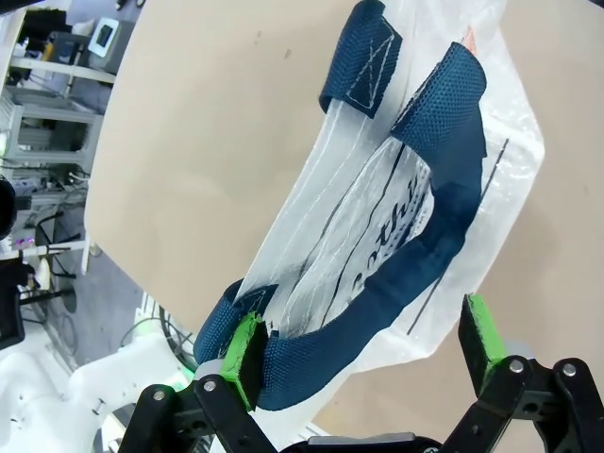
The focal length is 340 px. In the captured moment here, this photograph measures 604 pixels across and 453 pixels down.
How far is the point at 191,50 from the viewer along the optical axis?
44.2 cm

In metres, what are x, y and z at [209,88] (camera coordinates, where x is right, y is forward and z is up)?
(-0.119, 0.433, 0.204)

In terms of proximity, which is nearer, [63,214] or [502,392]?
[502,392]

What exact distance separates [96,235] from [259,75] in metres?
0.430

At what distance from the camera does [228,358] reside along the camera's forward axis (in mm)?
108

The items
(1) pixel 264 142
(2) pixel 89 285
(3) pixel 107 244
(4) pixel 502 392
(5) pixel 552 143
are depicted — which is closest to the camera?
(4) pixel 502 392

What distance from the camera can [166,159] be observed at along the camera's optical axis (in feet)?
1.576

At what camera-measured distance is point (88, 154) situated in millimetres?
1741

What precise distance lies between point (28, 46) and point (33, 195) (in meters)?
0.956

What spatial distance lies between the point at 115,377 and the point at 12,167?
5.243 feet

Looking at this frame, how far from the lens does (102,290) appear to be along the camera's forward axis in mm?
1939

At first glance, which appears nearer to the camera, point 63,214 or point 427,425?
point 427,425

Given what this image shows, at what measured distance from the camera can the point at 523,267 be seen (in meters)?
0.275

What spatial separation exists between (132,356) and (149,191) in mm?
355

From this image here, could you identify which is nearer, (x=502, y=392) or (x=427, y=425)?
(x=502, y=392)

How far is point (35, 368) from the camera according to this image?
46.0cm

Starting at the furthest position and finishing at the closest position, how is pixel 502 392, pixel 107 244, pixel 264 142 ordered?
pixel 107 244
pixel 264 142
pixel 502 392

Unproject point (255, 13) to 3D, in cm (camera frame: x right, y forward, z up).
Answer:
(-5.5, 39.0, 29.7)

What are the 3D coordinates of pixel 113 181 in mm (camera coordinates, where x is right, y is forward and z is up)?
(-324, 546, 98)

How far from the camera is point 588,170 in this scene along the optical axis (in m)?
0.241

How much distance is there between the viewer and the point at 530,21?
0.256m

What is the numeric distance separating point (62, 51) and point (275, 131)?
2.118 metres

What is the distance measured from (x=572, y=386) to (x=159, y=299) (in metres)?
0.522
